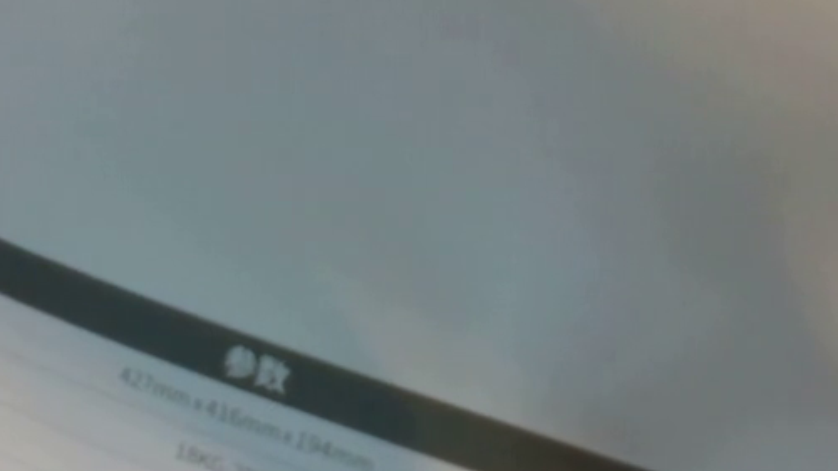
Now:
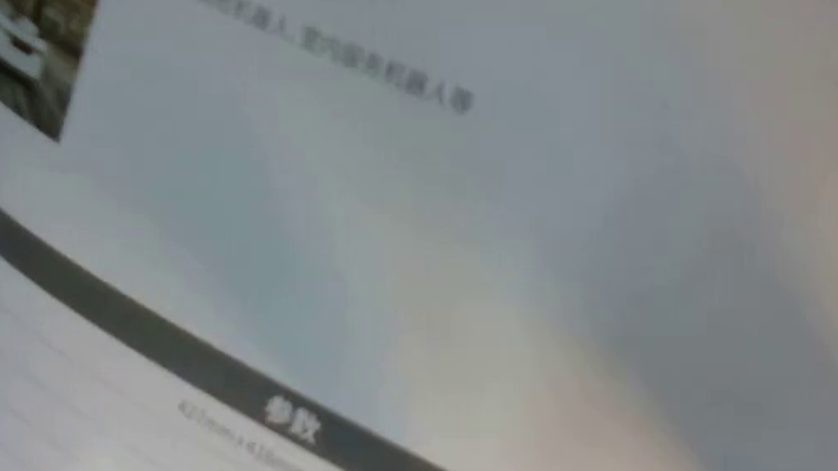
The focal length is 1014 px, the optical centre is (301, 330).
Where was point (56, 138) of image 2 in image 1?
out of view
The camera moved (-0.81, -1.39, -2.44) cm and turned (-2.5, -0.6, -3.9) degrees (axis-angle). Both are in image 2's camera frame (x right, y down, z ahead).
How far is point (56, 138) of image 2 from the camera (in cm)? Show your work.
Match in image 1: out of view, so can't triangulate
Depth by eye ≈ 17.6 cm
